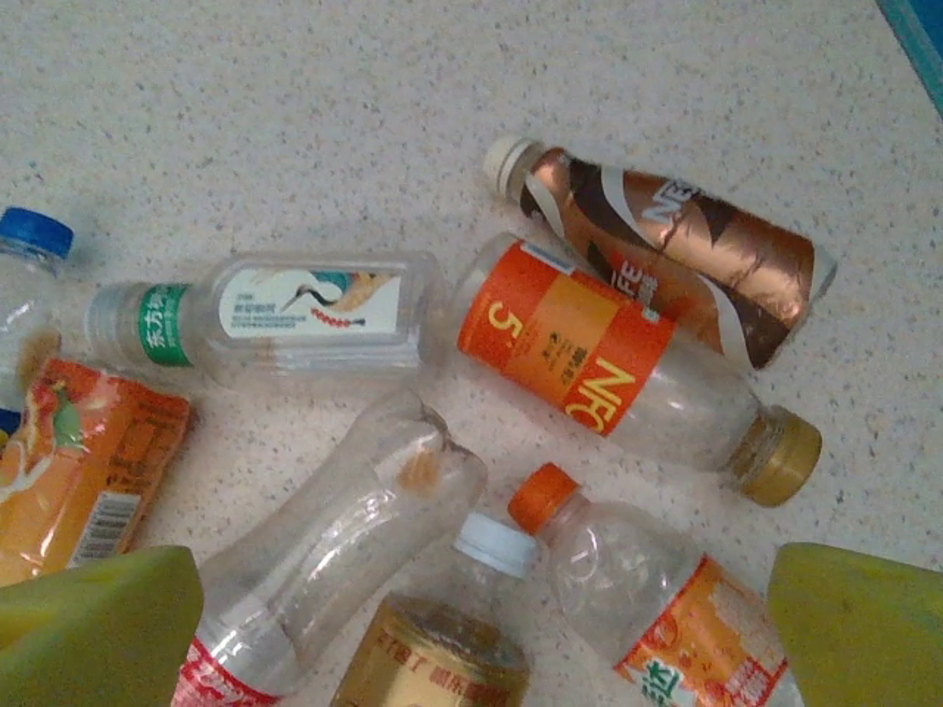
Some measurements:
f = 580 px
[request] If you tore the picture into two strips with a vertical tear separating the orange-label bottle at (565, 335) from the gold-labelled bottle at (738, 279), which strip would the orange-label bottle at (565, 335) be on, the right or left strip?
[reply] left
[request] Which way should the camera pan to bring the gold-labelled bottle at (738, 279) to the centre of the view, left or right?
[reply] right
